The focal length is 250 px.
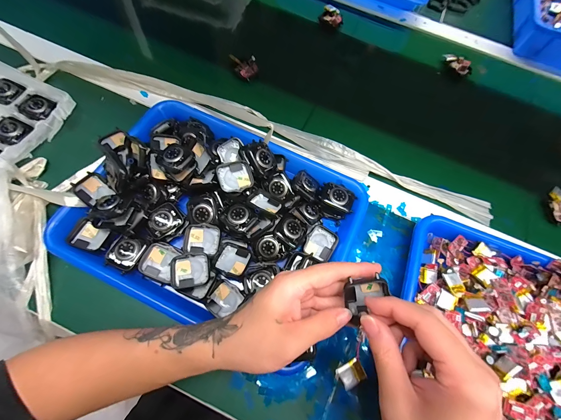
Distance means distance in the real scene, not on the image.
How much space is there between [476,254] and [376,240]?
0.12m

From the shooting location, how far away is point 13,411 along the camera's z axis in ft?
0.68

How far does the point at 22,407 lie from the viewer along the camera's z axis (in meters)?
0.21

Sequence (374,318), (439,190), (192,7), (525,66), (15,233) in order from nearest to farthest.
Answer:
(374,318) < (15,233) < (439,190) < (525,66) < (192,7)

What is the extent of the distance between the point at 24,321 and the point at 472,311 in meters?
0.49

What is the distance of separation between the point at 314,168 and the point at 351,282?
187 millimetres

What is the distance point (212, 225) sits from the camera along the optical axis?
0.31 meters

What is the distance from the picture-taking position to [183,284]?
0.28 m

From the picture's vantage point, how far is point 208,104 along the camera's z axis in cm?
38.8

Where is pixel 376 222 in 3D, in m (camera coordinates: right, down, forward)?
(0.135, 0.018, 0.353)

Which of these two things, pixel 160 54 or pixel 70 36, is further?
pixel 160 54

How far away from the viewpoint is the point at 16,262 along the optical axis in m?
0.29

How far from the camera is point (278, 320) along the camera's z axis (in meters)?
0.20

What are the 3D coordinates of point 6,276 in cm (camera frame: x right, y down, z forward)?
(-30.1, 7.3, 27.6)

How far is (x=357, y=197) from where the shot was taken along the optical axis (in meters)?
0.34

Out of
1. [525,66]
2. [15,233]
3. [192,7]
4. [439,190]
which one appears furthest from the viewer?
[192,7]

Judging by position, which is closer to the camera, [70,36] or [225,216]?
[225,216]

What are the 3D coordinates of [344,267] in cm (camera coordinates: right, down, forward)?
(5.5, 4.9, 21.4)

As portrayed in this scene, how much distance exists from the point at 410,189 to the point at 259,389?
329 mm

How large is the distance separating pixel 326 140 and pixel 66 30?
846mm

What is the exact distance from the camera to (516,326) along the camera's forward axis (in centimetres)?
26.0

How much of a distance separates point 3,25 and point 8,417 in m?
0.60

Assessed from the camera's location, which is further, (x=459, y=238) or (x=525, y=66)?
(x=525, y=66)
